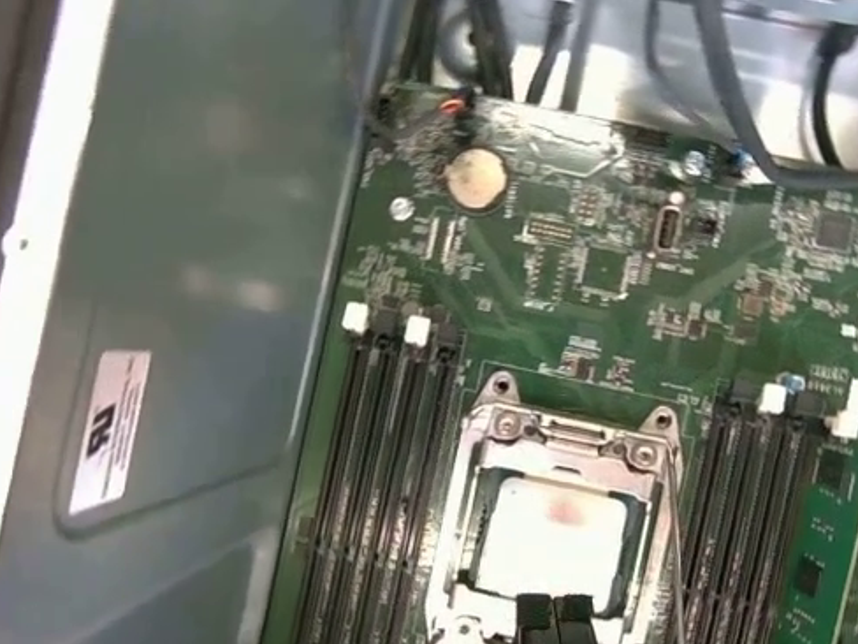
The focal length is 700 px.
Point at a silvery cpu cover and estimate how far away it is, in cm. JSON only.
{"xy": [567, 444], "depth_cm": 23.1}
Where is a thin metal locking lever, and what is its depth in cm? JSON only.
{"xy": [676, 562], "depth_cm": 23.4}
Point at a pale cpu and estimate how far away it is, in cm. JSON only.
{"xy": [554, 534], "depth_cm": 22.9}
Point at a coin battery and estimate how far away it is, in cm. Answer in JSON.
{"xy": [470, 178], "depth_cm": 23.3}
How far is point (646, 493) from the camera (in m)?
0.229
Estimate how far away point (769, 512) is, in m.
0.231
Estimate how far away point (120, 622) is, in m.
0.150
